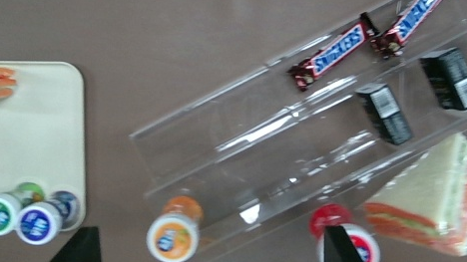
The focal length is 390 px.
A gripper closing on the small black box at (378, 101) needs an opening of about 3.9 centimetres.
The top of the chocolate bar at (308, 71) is 4.5 centimetres above the table.
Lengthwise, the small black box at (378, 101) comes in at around 8.0 centimetres.
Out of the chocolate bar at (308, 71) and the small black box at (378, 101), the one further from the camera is the chocolate bar.
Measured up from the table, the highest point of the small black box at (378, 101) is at 13.6 centimetres.
